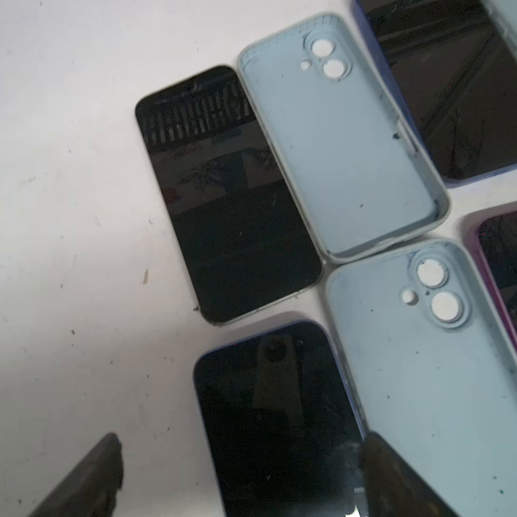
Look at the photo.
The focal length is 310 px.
**Question:** Does dragging the pale blue case at pixel x=364, y=181 rightward take it away from the middle of the image?
**Answer:** yes

**Question:** Starting at the middle of the photo, does the path to the pale blue case at pixel x=364, y=181 head towards or away from the right border?
**Answer:** towards

